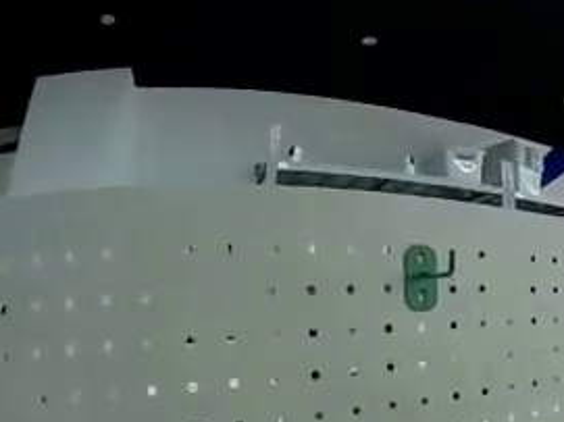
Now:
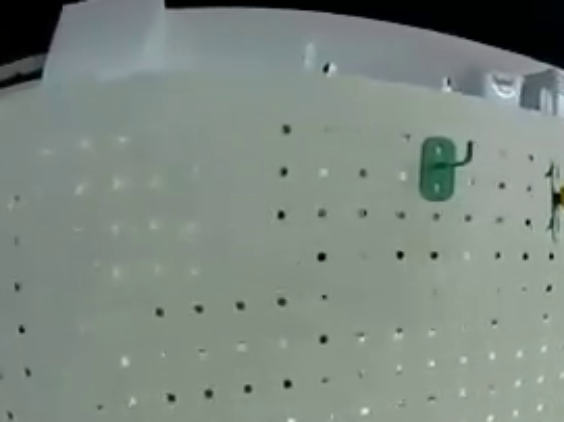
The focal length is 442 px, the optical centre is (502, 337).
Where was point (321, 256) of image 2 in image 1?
[315, 374]
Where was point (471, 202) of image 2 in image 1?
[455, 309]
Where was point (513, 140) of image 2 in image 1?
[491, 243]
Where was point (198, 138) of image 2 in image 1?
[184, 256]
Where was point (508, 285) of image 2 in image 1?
[496, 386]
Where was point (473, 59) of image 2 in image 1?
[433, 134]
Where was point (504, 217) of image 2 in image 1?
[487, 320]
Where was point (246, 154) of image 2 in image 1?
[233, 274]
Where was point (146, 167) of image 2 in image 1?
[134, 286]
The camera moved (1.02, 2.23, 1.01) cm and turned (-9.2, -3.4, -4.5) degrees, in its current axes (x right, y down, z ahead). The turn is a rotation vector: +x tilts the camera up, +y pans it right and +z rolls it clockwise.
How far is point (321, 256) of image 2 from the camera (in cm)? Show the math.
Match in image 1: (315, 374)
Lens distortion: too large to triangulate
Depth by eye ≈ 25.0 cm
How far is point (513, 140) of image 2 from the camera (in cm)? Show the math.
Match in image 1: (491, 243)
Lens distortion: too large to triangulate
Depth by eye ≈ 30.4 cm
